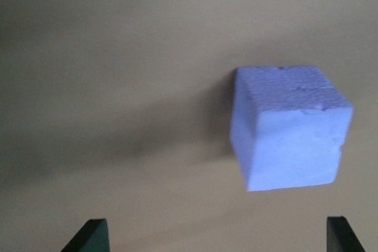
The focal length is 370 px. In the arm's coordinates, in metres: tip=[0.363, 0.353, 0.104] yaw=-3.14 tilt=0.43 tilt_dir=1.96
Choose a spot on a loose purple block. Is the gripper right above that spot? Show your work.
Loose purple block: pixel (289, 129)
Where the gripper would land: (199, 98)
Offset right in the image ~ 0.048 m
Offset up in the image ~ 0.007 m (measured parallel to the ground, though from here the point appears below the landing spot)
Image right, in the arm's axes = (cos(yaw), sin(yaw)) = (cos(-3.14), sin(-3.14)) = (-1.000, -0.002)
Image up, in the arm's axes = (-sin(yaw), cos(yaw)) = (0.002, -1.000)
Move = offset right * image right + offset up * image up = 0.048 * (-1.000, -0.002) + 0.007 * (0.002, -1.000) = (-0.048, -0.007) m
Target = tip + move = (0.363, 0.353) + (-0.048, -0.007) = (0.315, 0.346) m
Distance to move = sqrt((-0.048)**2 + (-0.007)**2) = 0.049 m
Lined up (within 0.02 m)? 0.049 >= 0.02, so no
